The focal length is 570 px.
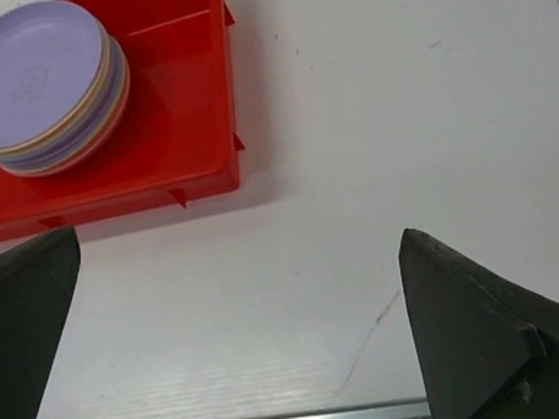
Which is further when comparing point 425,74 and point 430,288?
point 425,74

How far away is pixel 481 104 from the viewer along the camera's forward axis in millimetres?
538

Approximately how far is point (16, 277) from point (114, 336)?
0.465 meters

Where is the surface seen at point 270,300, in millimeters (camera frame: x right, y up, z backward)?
(-9, -82, -524)

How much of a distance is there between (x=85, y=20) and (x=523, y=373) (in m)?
0.631

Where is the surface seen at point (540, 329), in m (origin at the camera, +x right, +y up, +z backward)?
(0.038, -0.017, -0.085)

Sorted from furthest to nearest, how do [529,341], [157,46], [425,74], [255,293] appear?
[157,46] → [425,74] → [255,293] → [529,341]

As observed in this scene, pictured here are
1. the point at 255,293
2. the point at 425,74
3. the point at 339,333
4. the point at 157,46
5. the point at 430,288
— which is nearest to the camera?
the point at 430,288

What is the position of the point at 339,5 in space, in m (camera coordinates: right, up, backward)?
(0.068, 0.233, -0.631)

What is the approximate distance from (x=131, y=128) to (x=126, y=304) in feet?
0.669

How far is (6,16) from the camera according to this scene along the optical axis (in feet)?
2.106

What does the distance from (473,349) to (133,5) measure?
2.164ft

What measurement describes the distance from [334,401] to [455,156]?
0.242 meters

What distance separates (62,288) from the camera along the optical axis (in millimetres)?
140

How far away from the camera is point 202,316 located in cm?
53.5

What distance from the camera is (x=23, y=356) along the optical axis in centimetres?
11.7

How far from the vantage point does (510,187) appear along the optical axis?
0.501 meters

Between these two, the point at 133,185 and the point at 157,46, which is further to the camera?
the point at 157,46

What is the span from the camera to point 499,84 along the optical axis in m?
0.541

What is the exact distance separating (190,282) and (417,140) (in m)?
0.257

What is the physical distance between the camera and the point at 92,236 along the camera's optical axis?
60.2cm

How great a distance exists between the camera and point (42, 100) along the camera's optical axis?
604mm
